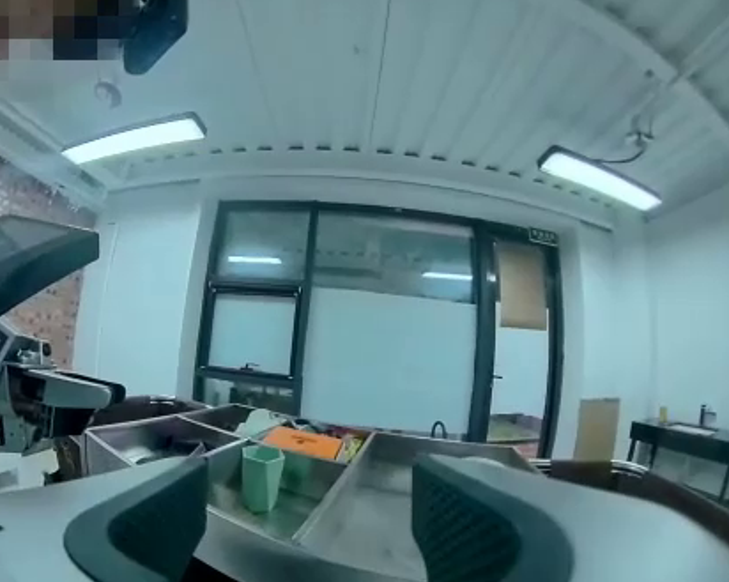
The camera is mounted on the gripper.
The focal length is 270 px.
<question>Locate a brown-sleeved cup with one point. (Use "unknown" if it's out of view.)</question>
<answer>unknown</answer>
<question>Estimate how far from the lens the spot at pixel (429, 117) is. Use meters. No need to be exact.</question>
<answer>1.8</answer>
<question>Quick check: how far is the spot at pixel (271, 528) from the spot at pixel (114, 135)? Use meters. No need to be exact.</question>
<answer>2.2</answer>
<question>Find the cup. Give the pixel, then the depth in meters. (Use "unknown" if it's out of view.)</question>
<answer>(262, 476), 0.3m</answer>
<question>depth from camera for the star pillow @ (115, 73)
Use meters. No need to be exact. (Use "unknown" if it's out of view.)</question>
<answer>unknown</answer>
